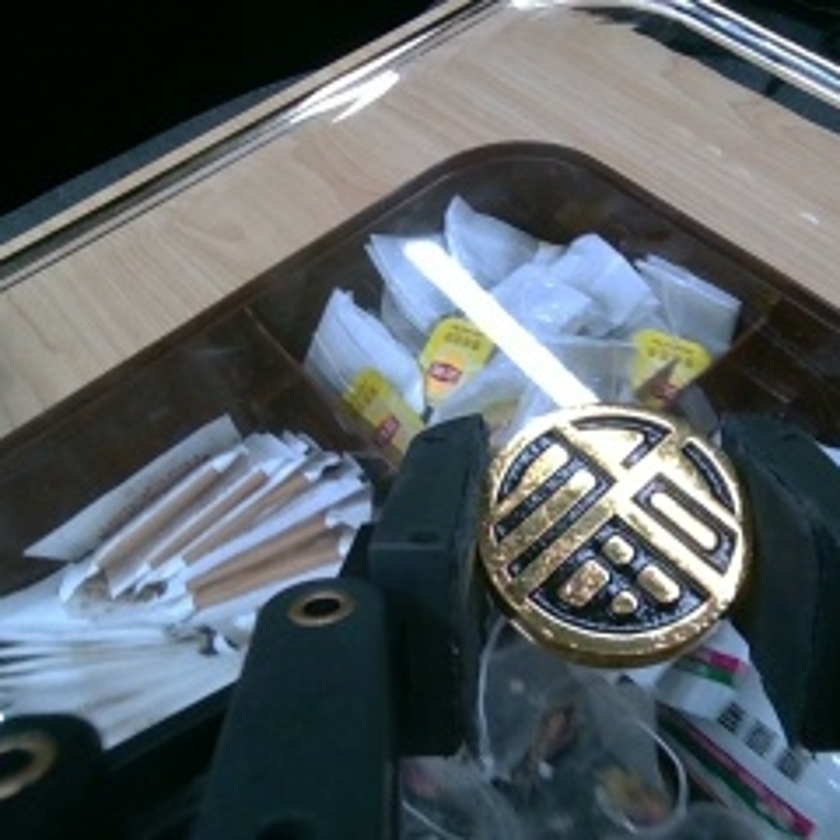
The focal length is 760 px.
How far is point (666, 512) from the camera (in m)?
0.089
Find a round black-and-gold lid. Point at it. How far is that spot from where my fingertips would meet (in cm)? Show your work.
Where the fingertips would meet: pixel (597, 464), depth ≈ 11.2 cm
Round black-and-gold lid: pixel (614, 516), depth ≈ 8.9 cm
Ahead = object depth − fingertip depth = 8.9 − 11.2 = -2.3 cm
Right of the fingertips ≈ 0.0 cm
Down from the fingertips ≈ 0.5 cm
Straight-line distance = √(ahead² + right² + down²) = √((-2.3)² + 0.0² + 0.5²) = 2.4 cm
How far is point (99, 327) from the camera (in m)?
0.333
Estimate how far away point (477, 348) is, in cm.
24.9
